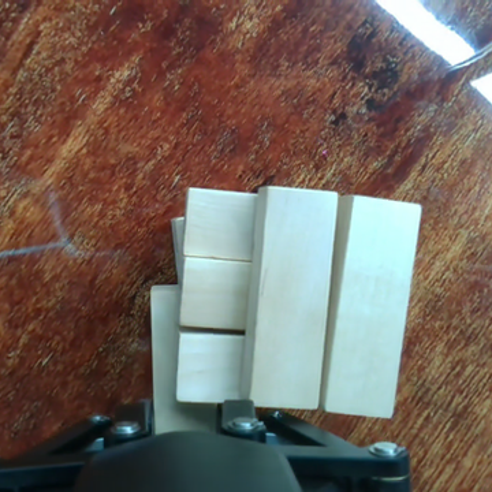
Input: Can you estimate how long the matching pale wooden block at (377,223) is? Answer in a sentence.
Output: The true length of the matching pale wooden block at (377,223), not its pixel size, is 8 cm.
Input: I'm wondering whether the matching pale wooden block at (377,223) is less wide than 1 cm. True or false?
Output: false
